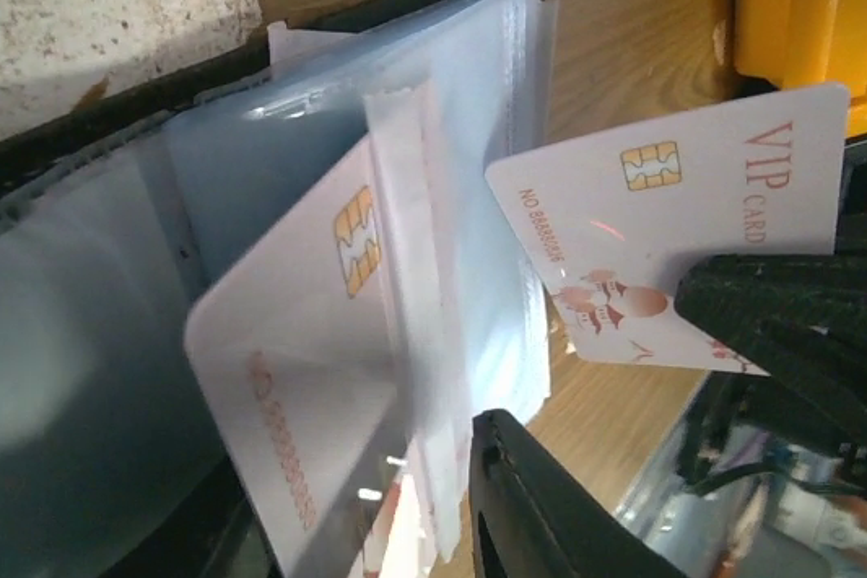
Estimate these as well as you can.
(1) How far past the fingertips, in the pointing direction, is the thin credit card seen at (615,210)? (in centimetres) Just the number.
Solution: 3.5
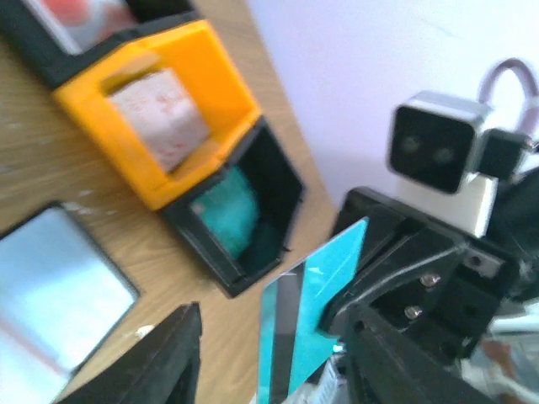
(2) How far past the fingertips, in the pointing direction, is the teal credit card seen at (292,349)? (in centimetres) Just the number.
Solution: 2.1
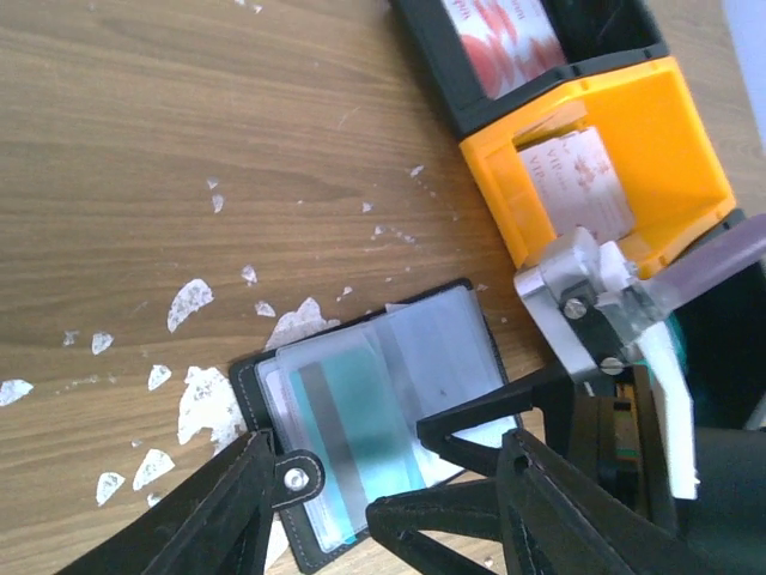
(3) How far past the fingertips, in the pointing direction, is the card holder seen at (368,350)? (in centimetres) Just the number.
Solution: 13.4
